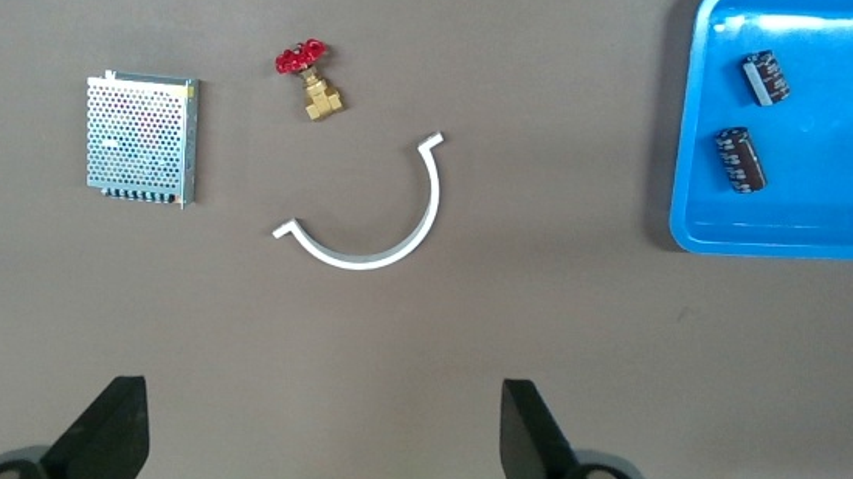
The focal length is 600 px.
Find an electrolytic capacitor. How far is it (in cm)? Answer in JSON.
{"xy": [734, 143], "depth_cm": 58.1}
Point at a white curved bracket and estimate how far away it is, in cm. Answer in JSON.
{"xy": [337, 259], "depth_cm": 62.6}
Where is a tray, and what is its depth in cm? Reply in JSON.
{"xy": [799, 217], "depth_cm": 61.5}
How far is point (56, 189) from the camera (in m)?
0.645
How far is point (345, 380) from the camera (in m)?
0.673
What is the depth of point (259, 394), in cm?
68.0
